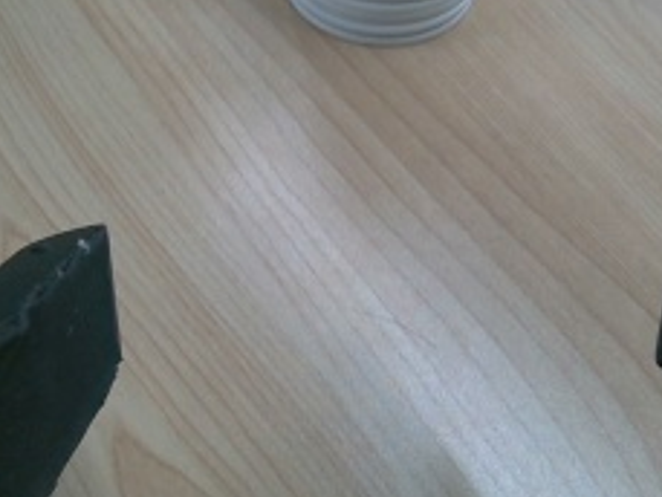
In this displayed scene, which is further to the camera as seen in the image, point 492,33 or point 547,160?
point 492,33

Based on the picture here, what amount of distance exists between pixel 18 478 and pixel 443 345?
11.9 cm

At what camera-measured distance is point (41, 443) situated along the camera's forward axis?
0.248ft

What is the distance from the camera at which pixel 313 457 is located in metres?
0.157

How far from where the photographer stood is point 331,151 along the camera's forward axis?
0.654 ft

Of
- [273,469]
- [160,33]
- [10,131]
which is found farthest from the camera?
[160,33]

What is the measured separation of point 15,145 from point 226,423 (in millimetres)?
112

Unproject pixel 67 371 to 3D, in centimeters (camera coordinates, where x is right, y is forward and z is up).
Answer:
(-3.4, 8.1, -1.6)

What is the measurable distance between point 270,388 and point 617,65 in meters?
0.165

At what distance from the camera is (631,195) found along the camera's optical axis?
0.639 ft

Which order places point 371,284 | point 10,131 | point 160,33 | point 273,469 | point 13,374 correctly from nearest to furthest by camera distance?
point 13,374
point 273,469
point 371,284
point 10,131
point 160,33

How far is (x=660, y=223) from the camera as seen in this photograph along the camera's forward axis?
190 mm

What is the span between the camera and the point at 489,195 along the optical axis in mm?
193

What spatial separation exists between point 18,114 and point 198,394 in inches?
4.45

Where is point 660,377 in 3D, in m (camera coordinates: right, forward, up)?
(0.088, 0.169, -0.034)

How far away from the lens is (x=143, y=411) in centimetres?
16.0

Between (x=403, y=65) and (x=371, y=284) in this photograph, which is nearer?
(x=371, y=284)

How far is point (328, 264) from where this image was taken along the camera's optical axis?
0.594 feet

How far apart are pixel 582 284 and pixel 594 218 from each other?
0.078 feet

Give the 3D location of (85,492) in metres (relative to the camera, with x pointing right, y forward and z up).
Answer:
(-0.058, 0.151, -0.058)

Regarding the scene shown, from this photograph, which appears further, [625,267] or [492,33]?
[492,33]

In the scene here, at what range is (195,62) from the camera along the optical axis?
215mm

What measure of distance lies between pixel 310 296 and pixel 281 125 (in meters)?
0.061
